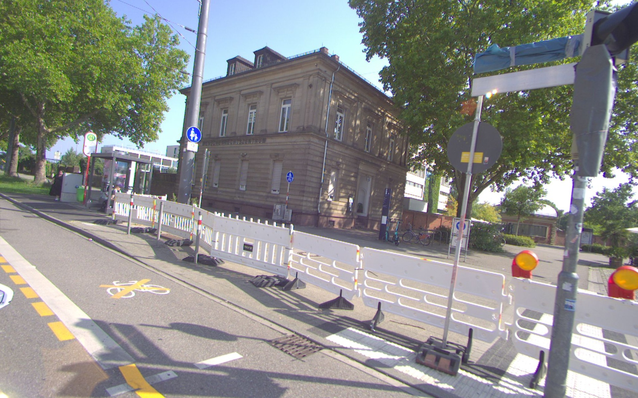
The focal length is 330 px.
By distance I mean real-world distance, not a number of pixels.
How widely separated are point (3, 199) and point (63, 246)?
45.5 ft

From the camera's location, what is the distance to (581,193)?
3084mm

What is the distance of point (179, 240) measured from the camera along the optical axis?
31.8 feet

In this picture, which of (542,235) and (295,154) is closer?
(295,154)

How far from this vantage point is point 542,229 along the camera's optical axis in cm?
4221

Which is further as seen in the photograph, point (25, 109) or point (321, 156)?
point (25, 109)

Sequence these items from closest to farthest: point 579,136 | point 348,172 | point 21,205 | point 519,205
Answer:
point 579,136 → point 21,205 → point 348,172 → point 519,205

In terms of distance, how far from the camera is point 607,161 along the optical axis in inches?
105

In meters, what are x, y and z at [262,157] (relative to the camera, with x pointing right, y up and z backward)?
(-3.92, 3.26, -21.95)

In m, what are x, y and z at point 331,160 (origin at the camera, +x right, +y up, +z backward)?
(0.69, 2.90, -20.94)

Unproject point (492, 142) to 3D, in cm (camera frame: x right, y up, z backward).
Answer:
(196, 71, -374)

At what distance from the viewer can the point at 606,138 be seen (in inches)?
104

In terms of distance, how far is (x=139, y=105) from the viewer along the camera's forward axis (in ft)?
100

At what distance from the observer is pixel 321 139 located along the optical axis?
783 inches

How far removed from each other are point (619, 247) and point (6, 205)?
34.6m

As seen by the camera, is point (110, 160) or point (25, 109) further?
point (25, 109)

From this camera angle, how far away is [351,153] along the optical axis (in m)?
22.4

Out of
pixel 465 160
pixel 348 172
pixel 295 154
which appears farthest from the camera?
pixel 348 172

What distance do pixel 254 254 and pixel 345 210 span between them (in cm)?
1615

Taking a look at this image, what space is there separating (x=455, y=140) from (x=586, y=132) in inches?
55.4

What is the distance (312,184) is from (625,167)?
22.0m

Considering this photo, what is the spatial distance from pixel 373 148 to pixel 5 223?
20780 mm

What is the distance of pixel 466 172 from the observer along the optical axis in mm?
3840
